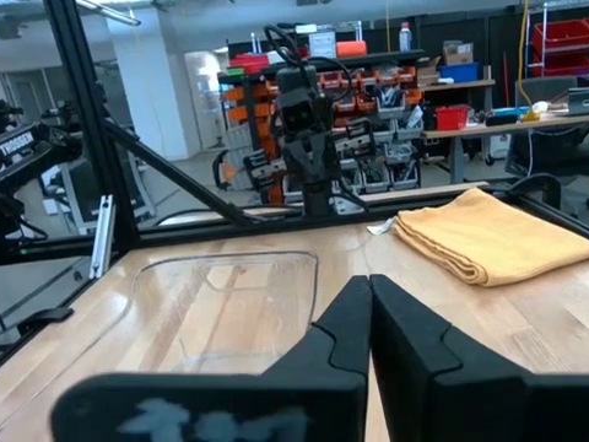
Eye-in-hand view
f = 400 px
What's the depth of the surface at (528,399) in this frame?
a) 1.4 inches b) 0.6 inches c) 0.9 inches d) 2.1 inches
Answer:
a
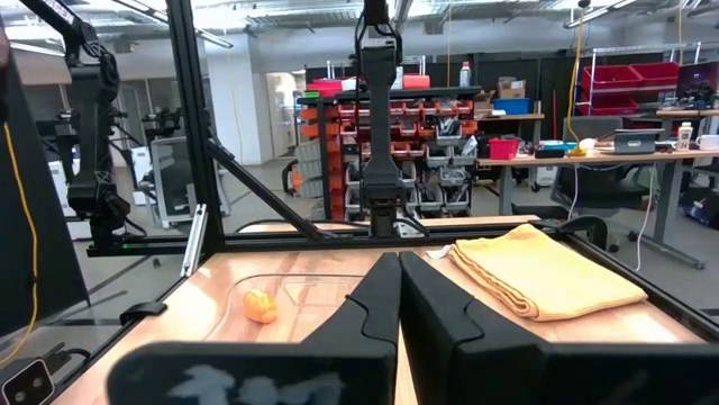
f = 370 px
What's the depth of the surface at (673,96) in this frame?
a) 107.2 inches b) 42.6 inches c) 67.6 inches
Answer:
a
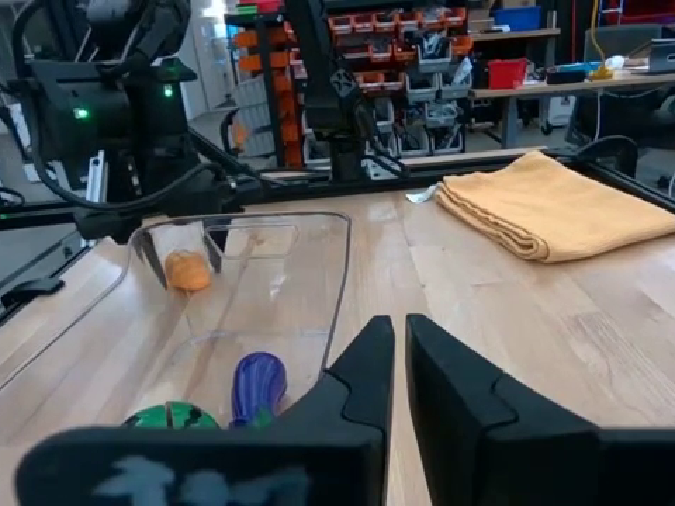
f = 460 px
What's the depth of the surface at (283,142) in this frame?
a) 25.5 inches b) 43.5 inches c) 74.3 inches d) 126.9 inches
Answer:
c
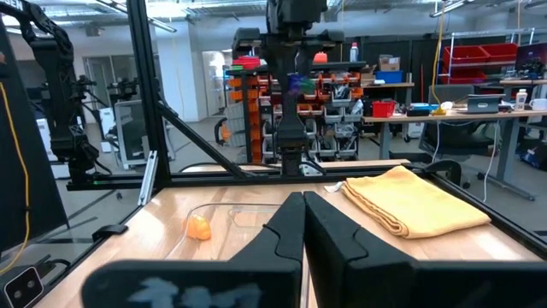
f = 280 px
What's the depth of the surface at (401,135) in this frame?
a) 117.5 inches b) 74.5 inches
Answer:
a
